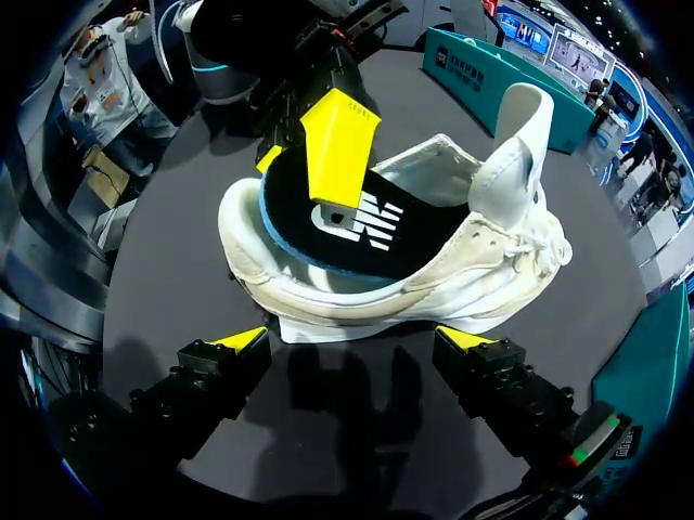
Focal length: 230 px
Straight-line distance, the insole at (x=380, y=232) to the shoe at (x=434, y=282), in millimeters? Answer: 37
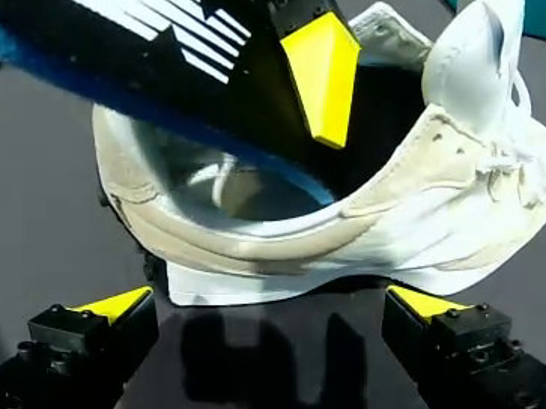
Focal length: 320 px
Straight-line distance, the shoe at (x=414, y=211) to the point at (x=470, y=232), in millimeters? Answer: 55
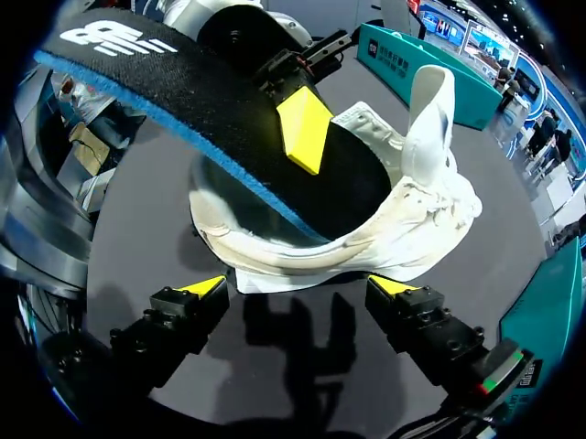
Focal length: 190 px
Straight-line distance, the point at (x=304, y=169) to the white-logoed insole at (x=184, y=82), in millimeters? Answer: 62
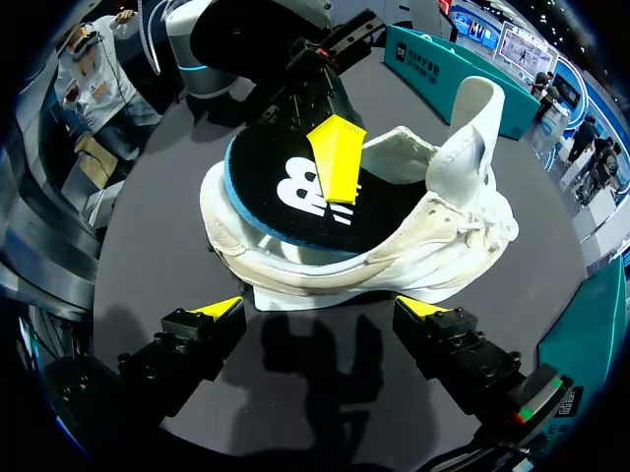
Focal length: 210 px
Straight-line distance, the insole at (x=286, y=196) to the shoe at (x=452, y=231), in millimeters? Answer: 87
